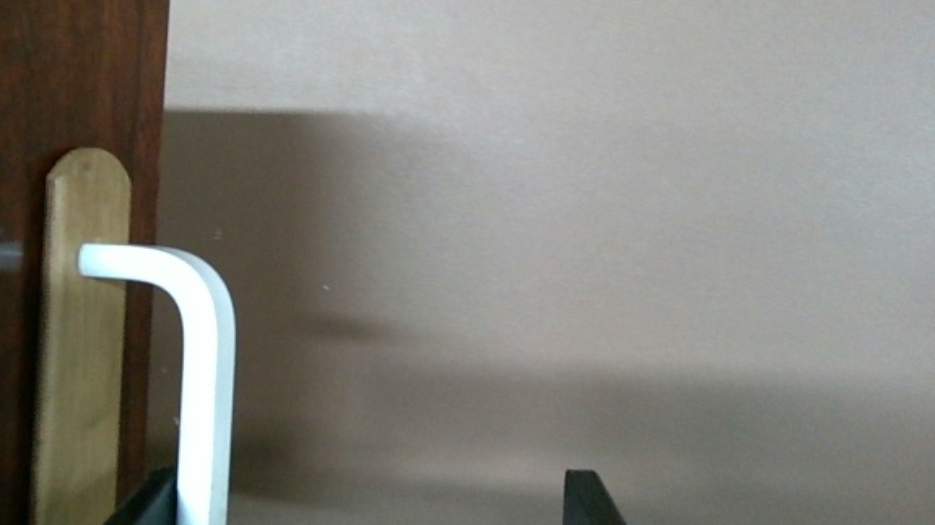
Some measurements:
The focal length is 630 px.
Input: What about the pale wooden strip @ (82, 335), within 100 mm of the jaw tips?
Output: yes
